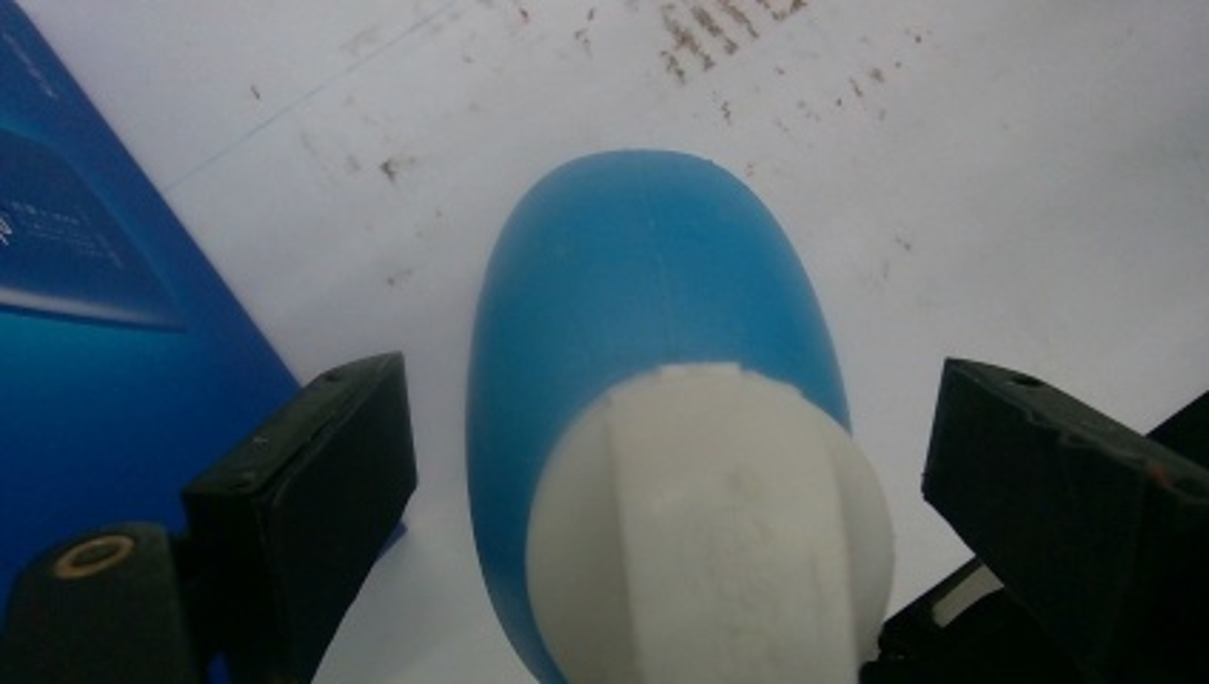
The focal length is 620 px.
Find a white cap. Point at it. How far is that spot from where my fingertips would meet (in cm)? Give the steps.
Where the fingertips would meet: at (657, 383), depth ≈ 11.4 cm
White cap: at (711, 548), depth ≈ 4.7 cm
Ahead = object depth - fingertip depth = 4.7 - 11.4 = -6.7 cm
Right of the fingertips ≈ -0.1 cm
Down from the fingertips ≈ 0.8 cm
Straight-line distance = √(ahead² + right² + down²) = √((-6.7)² + (-0.1)² + 0.8²) = 6.7 cm
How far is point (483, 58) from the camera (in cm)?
23.7
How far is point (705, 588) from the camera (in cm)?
4.7
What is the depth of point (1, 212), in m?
0.146
